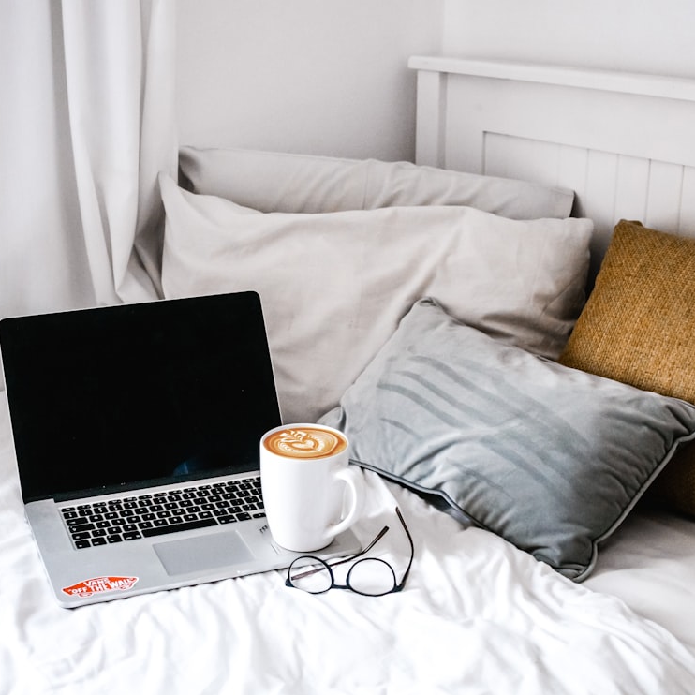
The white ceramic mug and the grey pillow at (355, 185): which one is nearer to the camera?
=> The white ceramic mug.
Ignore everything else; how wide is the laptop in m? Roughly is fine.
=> About 0.4m.
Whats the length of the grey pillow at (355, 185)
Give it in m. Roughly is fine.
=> About 0.6m.
